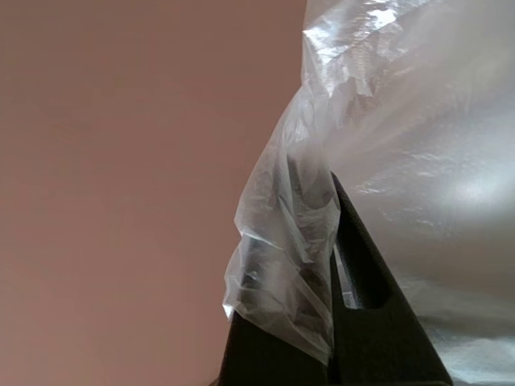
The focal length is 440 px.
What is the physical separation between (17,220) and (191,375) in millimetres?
444

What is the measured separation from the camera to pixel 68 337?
0.829 metres

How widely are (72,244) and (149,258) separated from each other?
14.1 cm

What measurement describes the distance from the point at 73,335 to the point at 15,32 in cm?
55.6

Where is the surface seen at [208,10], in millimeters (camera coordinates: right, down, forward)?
(-91, -341, 817)

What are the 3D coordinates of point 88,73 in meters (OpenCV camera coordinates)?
(-0.301, -0.213, 0.787)

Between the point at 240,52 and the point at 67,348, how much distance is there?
64.9cm

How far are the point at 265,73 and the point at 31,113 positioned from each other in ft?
1.415

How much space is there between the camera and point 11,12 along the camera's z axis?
0.765 meters

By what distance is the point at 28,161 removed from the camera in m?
0.787

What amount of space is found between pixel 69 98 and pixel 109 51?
0.358 ft

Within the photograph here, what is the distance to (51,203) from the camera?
800 millimetres

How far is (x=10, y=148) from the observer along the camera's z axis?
0.781m

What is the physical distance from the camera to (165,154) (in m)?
0.828

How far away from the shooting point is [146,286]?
847 millimetres

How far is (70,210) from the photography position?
0.805 meters

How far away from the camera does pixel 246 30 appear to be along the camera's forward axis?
2.758 feet

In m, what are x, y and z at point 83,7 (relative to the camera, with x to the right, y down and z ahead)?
(-0.304, -0.323, 0.768)
